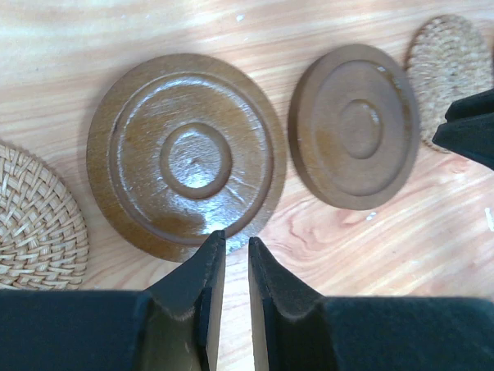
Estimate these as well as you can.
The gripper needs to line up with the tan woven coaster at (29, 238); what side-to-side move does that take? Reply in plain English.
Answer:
Lining my fingers up with the tan woven coaster at (29, 238) takes a sideways move of 94 millimetres left.
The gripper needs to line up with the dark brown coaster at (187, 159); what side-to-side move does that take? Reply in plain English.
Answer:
Lining my fingers up with the dark brown coaster at (187, 159) takes a sideways move of 27 millimetres left.
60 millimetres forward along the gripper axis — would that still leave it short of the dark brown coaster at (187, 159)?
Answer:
No.
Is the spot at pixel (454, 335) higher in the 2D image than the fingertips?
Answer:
No.
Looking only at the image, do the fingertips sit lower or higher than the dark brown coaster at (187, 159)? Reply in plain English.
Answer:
In the image, the fingertips appear lower than the dark brown coaster at (187, 159).
